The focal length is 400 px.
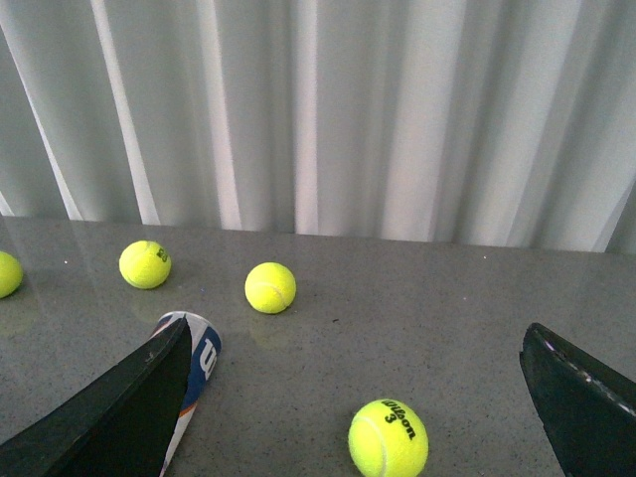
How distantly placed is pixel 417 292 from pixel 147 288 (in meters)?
0.393

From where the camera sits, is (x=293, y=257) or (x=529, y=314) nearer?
(x=529, y=314)

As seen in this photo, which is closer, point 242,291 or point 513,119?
point 242,291

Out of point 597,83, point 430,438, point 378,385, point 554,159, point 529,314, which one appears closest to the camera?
point 430,438

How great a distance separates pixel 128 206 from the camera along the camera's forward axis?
76.5 centimetres

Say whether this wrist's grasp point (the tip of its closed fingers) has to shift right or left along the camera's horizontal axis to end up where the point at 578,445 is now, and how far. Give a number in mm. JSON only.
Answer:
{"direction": "right", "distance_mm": 46}

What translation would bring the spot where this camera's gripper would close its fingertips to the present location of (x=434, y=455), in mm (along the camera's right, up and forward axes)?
(100, -175, 265)

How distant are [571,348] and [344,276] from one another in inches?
20.73

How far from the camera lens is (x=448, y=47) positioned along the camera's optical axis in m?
0.554

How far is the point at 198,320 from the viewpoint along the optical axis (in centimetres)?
42.4

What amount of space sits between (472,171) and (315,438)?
1.705 feet

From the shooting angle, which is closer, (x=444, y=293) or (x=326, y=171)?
(x=444, y=293)

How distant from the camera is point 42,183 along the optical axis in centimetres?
73.5

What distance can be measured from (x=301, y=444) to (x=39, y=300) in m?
0.430

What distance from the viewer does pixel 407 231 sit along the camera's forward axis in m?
0.721

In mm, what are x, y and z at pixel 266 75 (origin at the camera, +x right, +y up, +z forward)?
(-80, 262, 614)

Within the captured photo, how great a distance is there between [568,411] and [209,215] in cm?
73.5

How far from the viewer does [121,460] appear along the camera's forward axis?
7.1 cm

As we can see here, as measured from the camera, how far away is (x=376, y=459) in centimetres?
30.7

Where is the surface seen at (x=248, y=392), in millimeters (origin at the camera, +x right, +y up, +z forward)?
(-75, -160, 423)

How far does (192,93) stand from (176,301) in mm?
338

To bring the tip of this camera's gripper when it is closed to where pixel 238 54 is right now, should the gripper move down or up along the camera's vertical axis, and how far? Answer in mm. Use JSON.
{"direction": "up", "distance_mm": 301}

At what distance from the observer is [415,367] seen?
18.02 inches

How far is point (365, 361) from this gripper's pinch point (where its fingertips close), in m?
0.384

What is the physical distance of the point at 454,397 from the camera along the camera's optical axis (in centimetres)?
42.3

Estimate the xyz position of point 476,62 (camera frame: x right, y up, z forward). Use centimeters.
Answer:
(23.7, 27.2, 58.9)

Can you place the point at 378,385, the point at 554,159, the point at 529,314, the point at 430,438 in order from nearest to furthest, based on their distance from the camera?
the point at 430,438 → the point at 378,385 → the point at 529,314 → the point at 554,159
